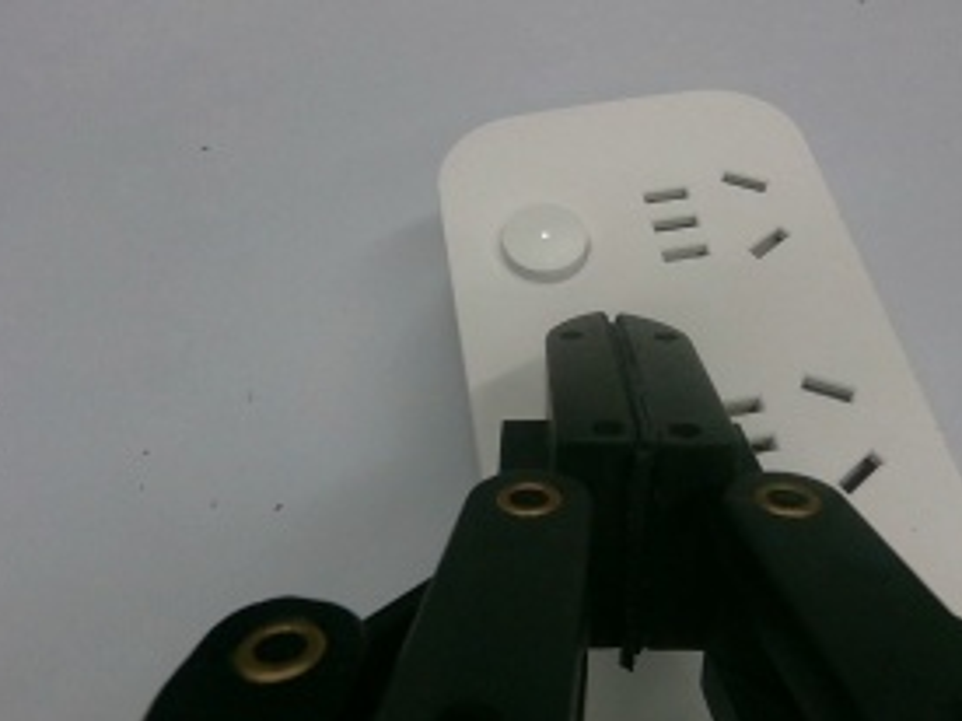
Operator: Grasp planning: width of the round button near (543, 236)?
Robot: Probably around 1.4 cm.
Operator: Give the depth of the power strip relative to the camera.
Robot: The camera is 13.0 cm from the power strip.
